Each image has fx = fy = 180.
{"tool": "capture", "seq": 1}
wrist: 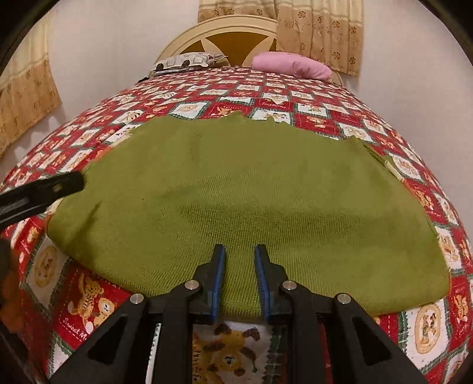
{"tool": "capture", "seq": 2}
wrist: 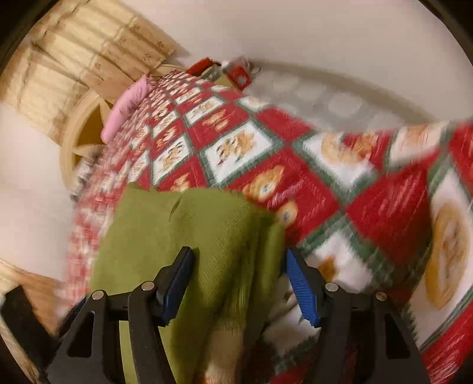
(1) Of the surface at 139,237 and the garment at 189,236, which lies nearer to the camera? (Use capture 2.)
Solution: The garment at 189,236 is nearer.
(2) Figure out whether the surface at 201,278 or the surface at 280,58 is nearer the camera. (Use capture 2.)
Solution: The nearer one is the surface at 201,278.
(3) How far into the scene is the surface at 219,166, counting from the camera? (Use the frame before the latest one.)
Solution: Looks like 186 mm.
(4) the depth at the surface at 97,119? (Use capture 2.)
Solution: Depth: 1199 mm.
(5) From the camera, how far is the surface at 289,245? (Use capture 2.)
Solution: It's about 134 mm away.
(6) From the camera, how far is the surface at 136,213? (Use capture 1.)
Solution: Close to 144 mm.
